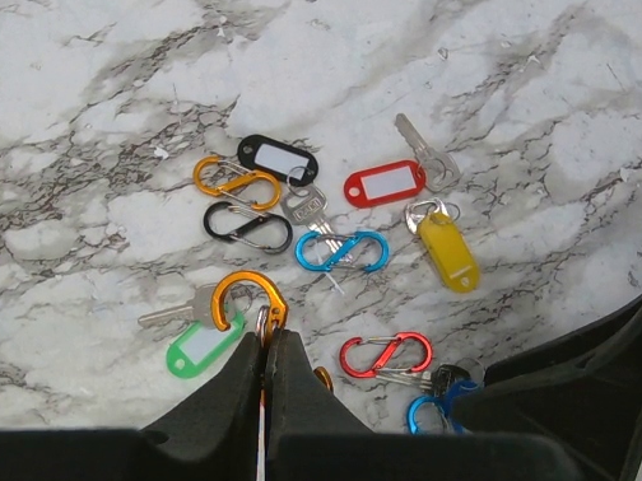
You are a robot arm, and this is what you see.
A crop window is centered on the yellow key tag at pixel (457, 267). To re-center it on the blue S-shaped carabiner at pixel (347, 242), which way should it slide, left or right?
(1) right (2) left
2
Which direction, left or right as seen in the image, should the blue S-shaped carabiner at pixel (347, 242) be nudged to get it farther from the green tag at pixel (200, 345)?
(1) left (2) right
2
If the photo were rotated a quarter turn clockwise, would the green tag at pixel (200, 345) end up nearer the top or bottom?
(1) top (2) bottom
1
